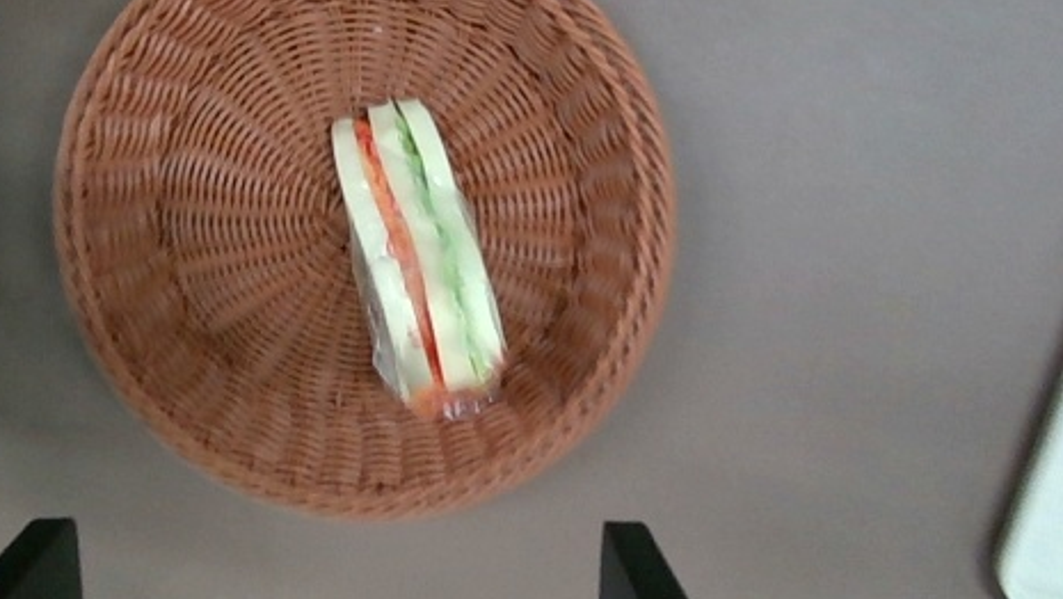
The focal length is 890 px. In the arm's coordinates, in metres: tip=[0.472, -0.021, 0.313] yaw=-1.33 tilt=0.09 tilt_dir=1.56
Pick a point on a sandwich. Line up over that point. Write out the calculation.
Sandwich: at (417, 259)
Spot straight below the gripper: (423, 304)
Gap right in the image: about -0.003 m
Gap up in the image: about 0.016 m
Image right, in the arm's axes = (cos(yaw), sin(yaw)) = (cos(-1.33), sin(-1.33)) = (0.238, -0.971)
Image up, in the arm's axes = (-sin(yaw), cos(yaw)) = (0.971, 0.238)
Move = gap right * image right + gap up * image up = -0.003 * (0.238, -0.971) + 0.016 * (0.971, 0.238) = (0.015, 0.007) m
Target = tip + move = (0.472, -0.021) + (0.015, 0.007) = (0.487, -0.014) m
Distance to move = sqrt(0.015^2 + 0.007^2) = 0.017 m
Lined up before the move (within 0.02 m)? 0.017 < 0.02, so yes
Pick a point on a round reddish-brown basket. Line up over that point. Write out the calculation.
Round reddish-brown basket: at (202, 170)
Spot straight below the gripper: (423, 304)
Gap right in the image: about -0.120 m
Gap up in the image: about 0.051 m
Image right, in the arm's axes = (cos(yaw), sin(yaw)) = (cos(-1.33), sin(-1.33)) = (0.238, -0.971)
Image up, in the arm's axes = (-sin(yaw), cos(yaw)) = (0.971, 0.238)
Move = gap right * image right + gap up * image up = -0.120 * (0.238, -0.971) + 0.051 * (0.971, 0.238) = (0.021, 0.129) m
Target = tip + move = (0.472, -0.021) + (0.021, 0.129) = (0.493, 0.108) m
Distance to move = sqrt(0.021^2 + 0.129^2) = 0.131 m
Lined up before the move (within 0.02 m)? 0.131 >= 0.02, so no
